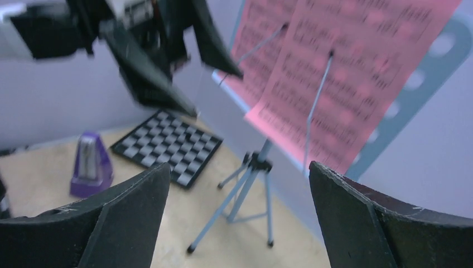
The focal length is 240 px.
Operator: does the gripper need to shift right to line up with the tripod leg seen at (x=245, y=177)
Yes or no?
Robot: yes
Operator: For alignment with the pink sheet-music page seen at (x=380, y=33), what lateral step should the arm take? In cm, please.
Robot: 17.7 cm to the right
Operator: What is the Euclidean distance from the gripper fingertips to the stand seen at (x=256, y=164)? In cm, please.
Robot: 42.7 cm
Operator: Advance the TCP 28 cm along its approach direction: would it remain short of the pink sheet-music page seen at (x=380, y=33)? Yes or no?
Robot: no
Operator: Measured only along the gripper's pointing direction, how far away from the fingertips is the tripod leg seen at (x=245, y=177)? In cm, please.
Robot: 25.0 cm
